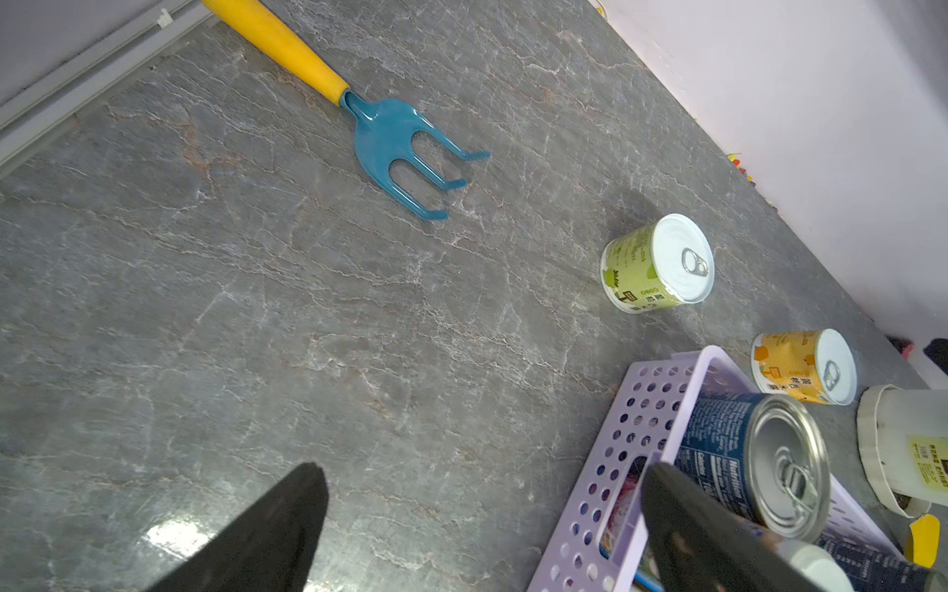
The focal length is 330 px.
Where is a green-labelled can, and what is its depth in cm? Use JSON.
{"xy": [656, 266], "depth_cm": 27.5}
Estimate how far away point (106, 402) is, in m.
0.180
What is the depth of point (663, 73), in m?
0.445
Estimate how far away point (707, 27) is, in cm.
39.2
